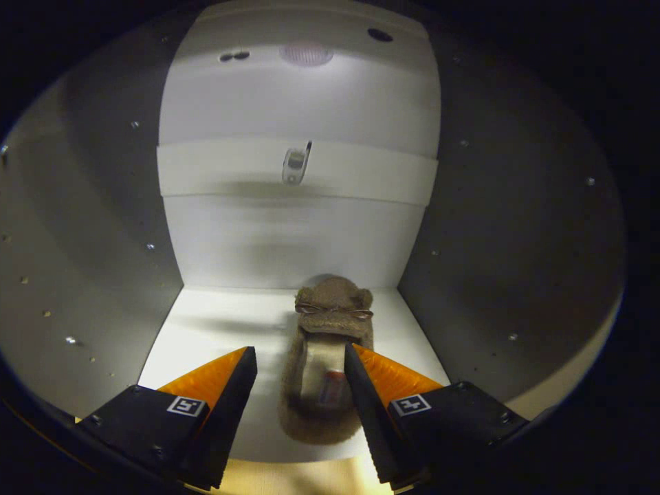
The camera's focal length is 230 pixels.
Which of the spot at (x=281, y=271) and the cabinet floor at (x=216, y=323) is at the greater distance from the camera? The spot at (x=281, y=271).
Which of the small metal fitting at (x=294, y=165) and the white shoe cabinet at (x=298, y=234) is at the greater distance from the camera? The white shoe cabinet.
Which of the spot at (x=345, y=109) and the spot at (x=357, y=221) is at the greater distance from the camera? The spot at (x=357, y=221).
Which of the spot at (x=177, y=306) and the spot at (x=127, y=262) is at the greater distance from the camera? The spot at (x=177, y=306).
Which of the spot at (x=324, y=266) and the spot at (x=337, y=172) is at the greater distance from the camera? The spot at (x=324, y=266).
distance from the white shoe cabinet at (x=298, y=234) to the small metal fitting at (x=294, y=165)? 9.5 cm.
